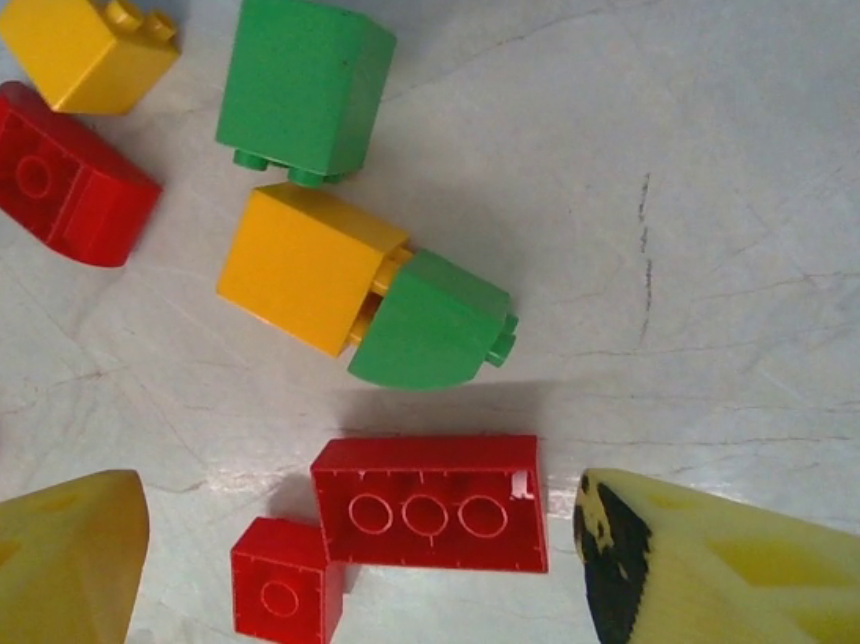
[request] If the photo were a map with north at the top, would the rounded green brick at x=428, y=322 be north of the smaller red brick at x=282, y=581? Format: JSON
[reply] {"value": "yes"}
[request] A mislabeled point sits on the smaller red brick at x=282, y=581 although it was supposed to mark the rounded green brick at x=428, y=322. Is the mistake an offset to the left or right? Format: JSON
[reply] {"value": "left"}
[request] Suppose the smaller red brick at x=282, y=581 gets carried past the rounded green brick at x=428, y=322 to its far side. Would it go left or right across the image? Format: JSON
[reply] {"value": "right"}
